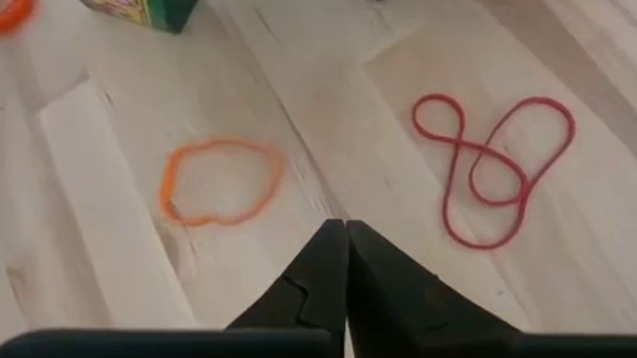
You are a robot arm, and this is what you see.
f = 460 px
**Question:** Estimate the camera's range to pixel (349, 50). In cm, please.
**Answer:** 24.0 cm

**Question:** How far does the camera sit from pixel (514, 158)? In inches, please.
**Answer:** 8.5 in

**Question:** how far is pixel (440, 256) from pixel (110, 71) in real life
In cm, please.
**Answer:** 21.2 cm

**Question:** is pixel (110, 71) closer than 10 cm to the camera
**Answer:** No

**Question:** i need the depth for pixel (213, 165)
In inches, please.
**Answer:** 9.6 in

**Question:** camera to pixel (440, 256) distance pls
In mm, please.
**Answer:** 215 mm

